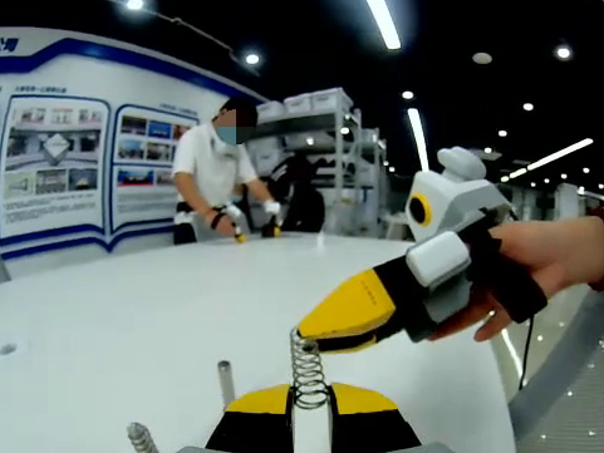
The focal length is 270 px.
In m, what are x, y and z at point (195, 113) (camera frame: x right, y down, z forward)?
(-1.126, -1.239, 2.513)

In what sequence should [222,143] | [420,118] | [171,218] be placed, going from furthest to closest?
1. [420,118]
2. [171,218]
3. [222,143]

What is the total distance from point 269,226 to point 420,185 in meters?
1.32

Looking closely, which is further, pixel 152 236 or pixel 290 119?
pixel 290 119

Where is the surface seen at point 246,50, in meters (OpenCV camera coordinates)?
(-0.650, -2.137, 2.647)

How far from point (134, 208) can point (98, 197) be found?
0.38 metres

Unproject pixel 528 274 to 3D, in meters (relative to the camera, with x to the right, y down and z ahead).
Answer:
(0.166, 0.028, 0.141)

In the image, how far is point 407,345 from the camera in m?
0.32

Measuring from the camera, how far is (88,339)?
28.0 centimetres

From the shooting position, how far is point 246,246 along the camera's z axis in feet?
3.88

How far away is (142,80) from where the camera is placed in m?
1.86

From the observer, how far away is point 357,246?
1.23 metres

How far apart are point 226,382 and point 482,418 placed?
0.24m

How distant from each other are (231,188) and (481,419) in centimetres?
164.5

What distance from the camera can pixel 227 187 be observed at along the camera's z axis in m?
1.58

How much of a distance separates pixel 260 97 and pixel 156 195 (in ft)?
7.00

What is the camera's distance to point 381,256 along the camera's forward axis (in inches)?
39.04

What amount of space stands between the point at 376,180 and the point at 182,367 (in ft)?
11.67

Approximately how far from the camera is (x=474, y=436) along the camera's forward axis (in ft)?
0.46

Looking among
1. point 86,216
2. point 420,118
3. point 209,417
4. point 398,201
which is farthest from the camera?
point 398,201

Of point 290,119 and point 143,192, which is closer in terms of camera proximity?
point 143,192

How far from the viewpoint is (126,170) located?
189.4 centimetres

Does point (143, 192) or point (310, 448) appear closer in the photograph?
point (310, 448)
